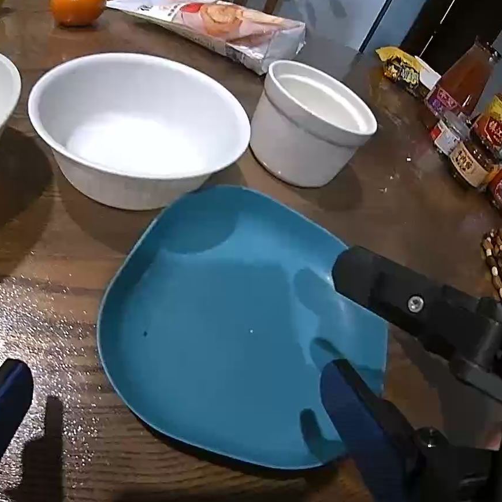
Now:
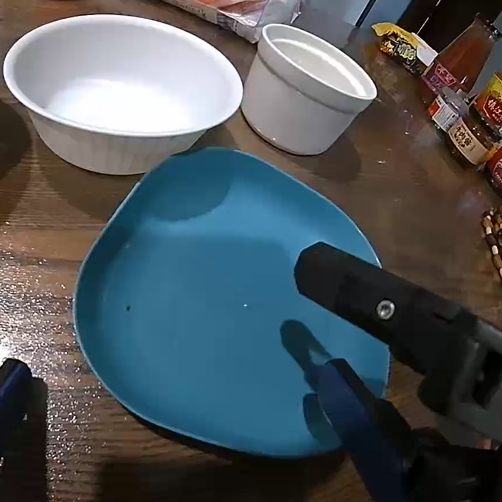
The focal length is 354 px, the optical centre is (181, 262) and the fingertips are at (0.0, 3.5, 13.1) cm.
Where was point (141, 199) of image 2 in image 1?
[158, 233]
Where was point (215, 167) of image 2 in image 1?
[226, 203]
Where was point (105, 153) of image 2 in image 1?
[124, 191]
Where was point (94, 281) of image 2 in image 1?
[116, 308]
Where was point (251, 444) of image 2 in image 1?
[257, 456]
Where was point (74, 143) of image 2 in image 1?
[95, 181]
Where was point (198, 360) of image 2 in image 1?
[210, 380]
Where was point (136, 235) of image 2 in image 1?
[154, 266]
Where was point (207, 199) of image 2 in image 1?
[219, 232]
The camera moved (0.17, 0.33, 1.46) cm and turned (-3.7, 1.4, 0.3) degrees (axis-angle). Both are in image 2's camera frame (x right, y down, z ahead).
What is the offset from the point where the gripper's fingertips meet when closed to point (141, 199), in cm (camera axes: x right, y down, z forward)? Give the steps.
In image 1: (158, 233)
Lens distortion: too large to triangulate
Depth by eye: about 14.7 cm
Right of the camera = (x - centre x) * depth / focal length = (141 - 181) * 14.7 / 354 = -1.7 cm
Down from the camera = (y - centre y) * depth / focal length = (199 - 262) * 14.7 / 354 = -2.6 cm
From the fingertips = (right, down, depth) - fingertips = (-1.7, -2.6, 14.7) - (0.0, 3.5, 13.1) = (-1.7, -6.1, 1.6) cm
If I closed now, would that point be between the fingertips? no
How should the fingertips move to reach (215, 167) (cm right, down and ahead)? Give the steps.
In image 1: (226, 203)
Lens distortion: too large to triangulate
Depth by eye: about 16.4 cm
Right of the camera: about 1.7 cm
Down from the camera: about -4.5 cm
From the fingertips = (right, down, depth) - fingertips = (1.7, -4.5, 16.4) - (0.0, 3.5, 13.1) = (1.7, -8.0, 3.3) cm
If I closed now, would that point be between the fingertips? no
